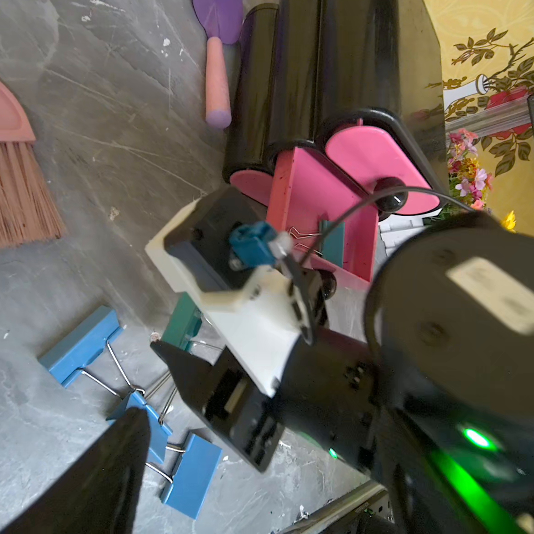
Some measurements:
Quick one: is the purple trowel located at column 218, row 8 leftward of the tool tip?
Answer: Yes
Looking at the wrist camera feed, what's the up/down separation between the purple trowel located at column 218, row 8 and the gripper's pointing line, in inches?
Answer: Jog 6.4 in up.
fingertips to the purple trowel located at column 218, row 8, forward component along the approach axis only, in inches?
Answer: I'd say 14.4 in.
